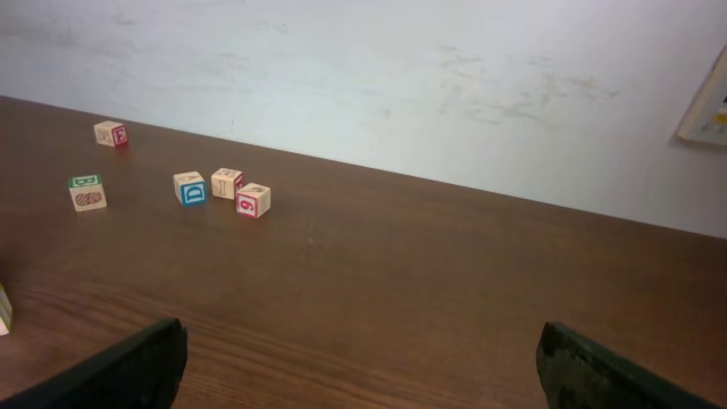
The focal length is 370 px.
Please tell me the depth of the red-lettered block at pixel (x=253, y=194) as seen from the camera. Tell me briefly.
The camera sees the red-lettered block at pixel (x=253, y=194) at a depth of 44.7 cm.
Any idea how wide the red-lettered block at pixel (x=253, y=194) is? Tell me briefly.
The estimated width of the red-lettered block at pixel (x=253, y=194) is 4.3 cm.
